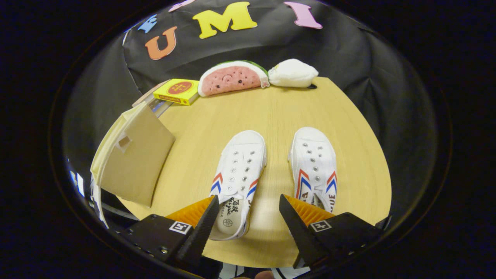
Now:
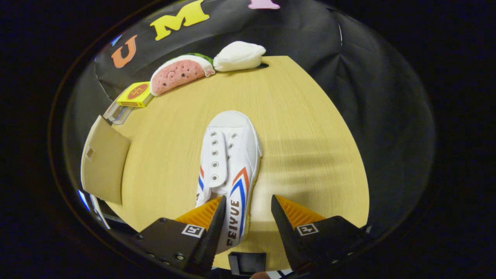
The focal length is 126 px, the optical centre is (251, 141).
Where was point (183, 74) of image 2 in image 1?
[239, 80]
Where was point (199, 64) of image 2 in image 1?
[257, 73]
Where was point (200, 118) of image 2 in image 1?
[272, 128]
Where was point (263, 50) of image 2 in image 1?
[316, 72]
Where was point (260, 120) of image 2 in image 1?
[326, 137]
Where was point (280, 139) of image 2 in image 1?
[343, 153]
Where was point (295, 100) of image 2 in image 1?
[346, 123]
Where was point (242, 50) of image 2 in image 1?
[300, 70]
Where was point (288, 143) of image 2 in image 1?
[348, 156]
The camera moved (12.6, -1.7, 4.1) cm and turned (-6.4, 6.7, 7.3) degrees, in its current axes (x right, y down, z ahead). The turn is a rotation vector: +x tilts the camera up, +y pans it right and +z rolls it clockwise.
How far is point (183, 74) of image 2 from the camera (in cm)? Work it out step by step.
Match in image 1: (239, 80)
Lens distortion: too large to triangulate
Estimated depth ≈ 35.2 cm
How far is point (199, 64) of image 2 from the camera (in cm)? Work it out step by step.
Match in image 1: (257, 73)
Lens distortion: too large to triangulate
Estimated depth ≈ 34.4 cm
